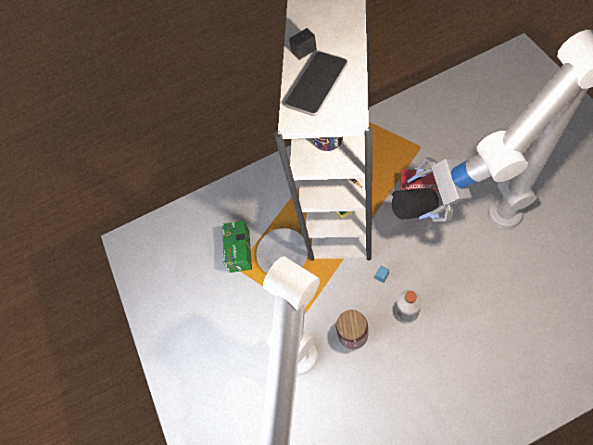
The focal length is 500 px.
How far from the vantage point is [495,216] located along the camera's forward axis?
146.5cm

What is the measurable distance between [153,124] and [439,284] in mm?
1862

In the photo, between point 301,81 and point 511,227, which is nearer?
point 301,81

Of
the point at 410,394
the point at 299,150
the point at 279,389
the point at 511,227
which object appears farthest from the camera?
the point at 511,227

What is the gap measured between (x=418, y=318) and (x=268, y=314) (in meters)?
0.43

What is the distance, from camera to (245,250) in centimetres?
147.8

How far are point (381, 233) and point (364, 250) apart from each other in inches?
3.34

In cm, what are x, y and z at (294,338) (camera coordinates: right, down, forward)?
(-0.5, 23.1, 98.6)

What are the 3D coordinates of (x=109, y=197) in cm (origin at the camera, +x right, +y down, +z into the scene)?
(-94.4, -12.9, 251.3)

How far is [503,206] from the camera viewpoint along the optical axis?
1414 mm

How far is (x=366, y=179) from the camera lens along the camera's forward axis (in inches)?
42.35

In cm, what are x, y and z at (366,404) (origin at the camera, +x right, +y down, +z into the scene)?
(18.5, 48.2, 131.7)

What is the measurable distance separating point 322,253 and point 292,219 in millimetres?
163

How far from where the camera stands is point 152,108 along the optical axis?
8.972 ft

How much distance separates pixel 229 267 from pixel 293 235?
221mm

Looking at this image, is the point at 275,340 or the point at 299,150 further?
the point at 299,150

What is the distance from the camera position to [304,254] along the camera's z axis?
4.961ft

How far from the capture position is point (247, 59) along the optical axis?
110.33 inches

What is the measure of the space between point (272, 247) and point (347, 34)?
71.7 cm

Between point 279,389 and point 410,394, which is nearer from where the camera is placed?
point 279,389

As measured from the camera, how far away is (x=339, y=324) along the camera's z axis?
1.30 metres

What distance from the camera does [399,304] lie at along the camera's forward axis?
131.7 cm

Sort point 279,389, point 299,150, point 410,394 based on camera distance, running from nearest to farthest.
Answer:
point 279,389, point 299,150, point 410,394
